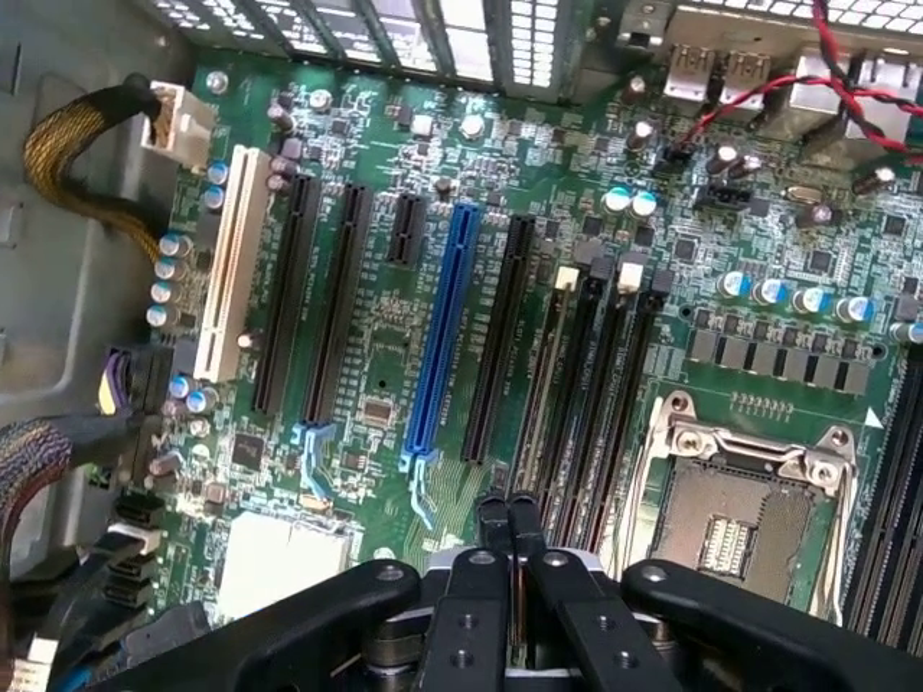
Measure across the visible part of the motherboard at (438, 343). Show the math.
Actual size ≈ 27.5 cm
Opposite edges: (154, 333), (904, 360)
Size in pixels = √((904 − 154)² + (360 − 333)²) = 750 px
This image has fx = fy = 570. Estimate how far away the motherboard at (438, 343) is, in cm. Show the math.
Depth = focal length × actual size / size in pixels = 570 × 27.5 / 750 = 20.9 cm
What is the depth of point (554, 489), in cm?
20.6
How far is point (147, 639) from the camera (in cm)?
17.0
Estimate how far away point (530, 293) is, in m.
0.21
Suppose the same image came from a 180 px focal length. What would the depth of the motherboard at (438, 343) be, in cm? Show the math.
Depth = focal length × actual size / size in pixels = 180 × 27.5 / 750 = 6.6 cm
